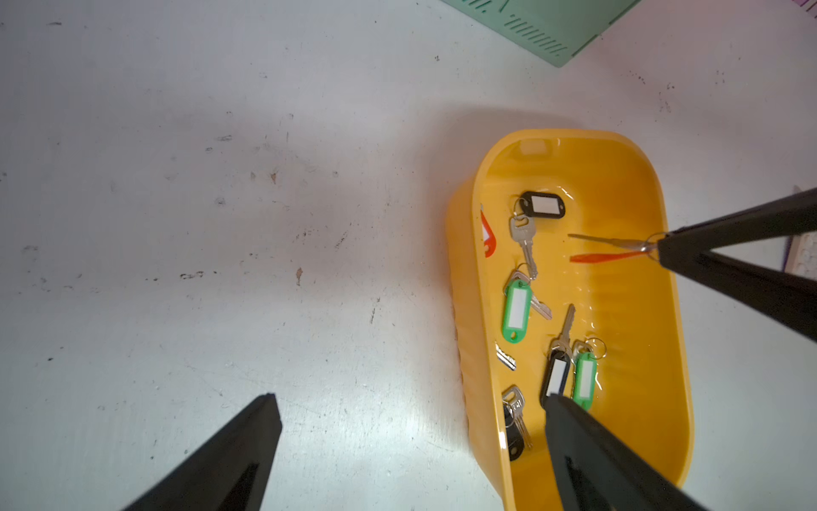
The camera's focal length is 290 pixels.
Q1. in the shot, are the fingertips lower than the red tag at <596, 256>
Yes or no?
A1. Yes.

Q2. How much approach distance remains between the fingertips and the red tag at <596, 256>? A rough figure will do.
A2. That'd be 16 centimeters.

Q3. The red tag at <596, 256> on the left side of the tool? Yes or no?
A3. No

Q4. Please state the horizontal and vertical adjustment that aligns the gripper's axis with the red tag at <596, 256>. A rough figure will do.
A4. It's 17 centimeters right and 3 centimeters down in the gripper's frame.

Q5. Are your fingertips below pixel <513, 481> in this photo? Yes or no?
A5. No.

